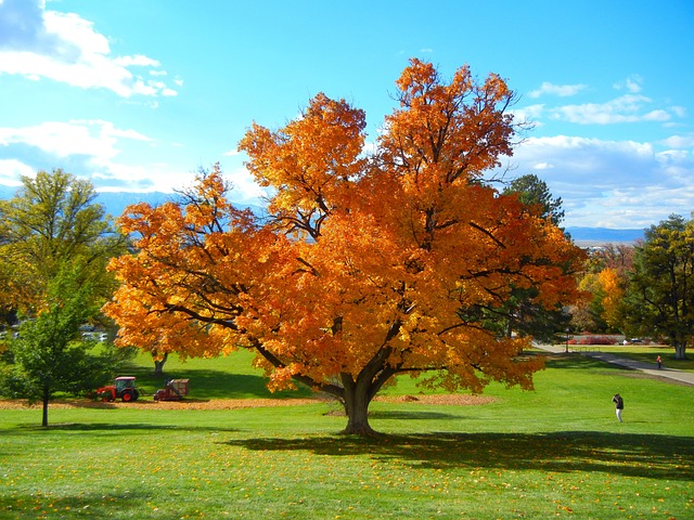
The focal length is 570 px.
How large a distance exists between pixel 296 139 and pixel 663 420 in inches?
899

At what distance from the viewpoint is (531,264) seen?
17.8 m

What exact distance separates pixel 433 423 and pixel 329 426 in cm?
535

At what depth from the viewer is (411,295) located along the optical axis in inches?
591

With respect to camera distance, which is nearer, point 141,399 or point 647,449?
point 647,449

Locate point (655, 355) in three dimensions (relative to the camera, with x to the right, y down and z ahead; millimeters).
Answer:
(35895, 11166, 66625)

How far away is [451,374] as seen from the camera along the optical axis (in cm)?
1761

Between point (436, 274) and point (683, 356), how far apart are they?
59.3 m

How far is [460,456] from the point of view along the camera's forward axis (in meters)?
15.6

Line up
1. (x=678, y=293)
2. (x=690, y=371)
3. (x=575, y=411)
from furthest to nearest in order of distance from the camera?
(x=678, y=293) > (x=690, y=371) > (x=575, y=411)

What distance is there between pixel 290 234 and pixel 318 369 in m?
6.85

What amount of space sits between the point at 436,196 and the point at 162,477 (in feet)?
32.5

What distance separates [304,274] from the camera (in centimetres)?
1639

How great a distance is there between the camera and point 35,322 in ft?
80.5

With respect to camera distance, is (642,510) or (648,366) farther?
(648,366)

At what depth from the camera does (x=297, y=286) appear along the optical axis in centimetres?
1591

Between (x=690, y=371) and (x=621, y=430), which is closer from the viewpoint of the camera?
(x=621, y=430)

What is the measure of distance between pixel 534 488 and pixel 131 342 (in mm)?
11829

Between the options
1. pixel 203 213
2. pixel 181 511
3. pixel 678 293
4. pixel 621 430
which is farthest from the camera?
pixel 678 293

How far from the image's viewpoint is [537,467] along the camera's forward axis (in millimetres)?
14023

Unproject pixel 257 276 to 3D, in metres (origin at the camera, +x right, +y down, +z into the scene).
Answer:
(-2.58, 0.49, 16.53)

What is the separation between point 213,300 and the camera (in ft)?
60.1

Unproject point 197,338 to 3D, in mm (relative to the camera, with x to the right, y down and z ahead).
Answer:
(-4557, 2403, 17500)
